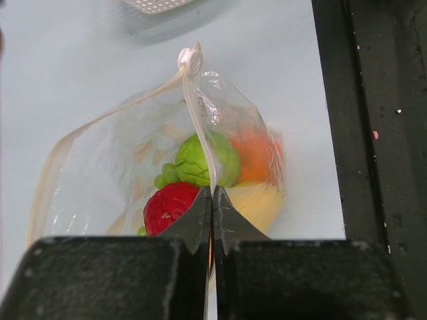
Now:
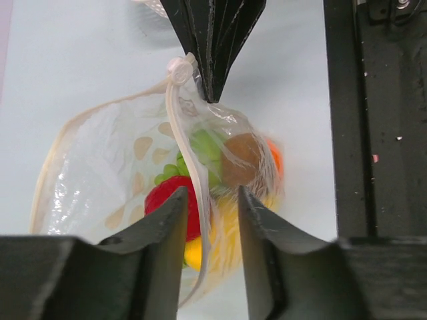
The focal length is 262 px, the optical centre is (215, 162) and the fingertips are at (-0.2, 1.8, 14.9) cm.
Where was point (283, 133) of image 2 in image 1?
[280, 118]
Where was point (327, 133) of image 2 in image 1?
[324, 114]
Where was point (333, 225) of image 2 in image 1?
[339, 207]
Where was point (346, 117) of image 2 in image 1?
[342, 95]
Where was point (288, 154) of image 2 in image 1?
[287, 140]
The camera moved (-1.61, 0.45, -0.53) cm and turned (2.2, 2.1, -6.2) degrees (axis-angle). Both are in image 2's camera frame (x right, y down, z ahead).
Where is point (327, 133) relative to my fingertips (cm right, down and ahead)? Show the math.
Same point in image 1: (324, 114)
Lens distortion: small
Without the rotation = (324, 114) rotated by (-2.2, -2.1, 6.2) degrees = (316, 136)
Parallax in x = 316 - 327 = -11 px
Pixels from centre = 316 - 215 = 101 px
Depth = (focal length × move right - pixels from centre × move ahead) / parallax = (262 × (-1.61) - 101 × (-0.53)) / (-11) = (-421.82 - (-53.53)) / (-11) = -368.29 / (-11) = 33.5 cm
Right of the camera = (x - centre x) × depth / focal length = (327 - 215) × 33.5 / 262 = 14.3 cm
Down from the camera = (y - centre y) × depth / focal length = (133 - 162) × 33.5 / 262 = -3.7 cm
Offset = (right, down, depth) - fingertips = (14.3, -3.7, 33.5) - (-0.2, 1.8, 14.9) = (14.5, -5.5, 18.6) cm
If I closed now, would that point be between the fingertips? no
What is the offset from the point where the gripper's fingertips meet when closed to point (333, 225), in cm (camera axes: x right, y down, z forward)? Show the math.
Same point in image 1: (339, 207)
Lens distortion: small
Without the rotation = (339, 207) rotated by (-2.2, -2.1, 6.2) degrees = (322, 229)
Parallax in x = 322 - 333 = -11 px
Pixels from centre = 322 - 215 = 107 px
Depth = (focal length × move right - pixels from centre × move ahead) / parallax = (262 × (-1.61) - 107 × (-0.53)) / (-11) = (-421.82 - (-56.71)) / (-11) = -365.11 / (-11) = 33.2 cm
Right of the camera ≈ 15.1 cm
Down from the camera ≈ 8.1 cm
Offset = (right, down, depth) - fingertips = (15.1, 8.1, 33.2) - (-0.2, 1.8, 14.9) = (15.3, 6.3, 18.3) cm
If I closed now, would that point be between the fingertips? no
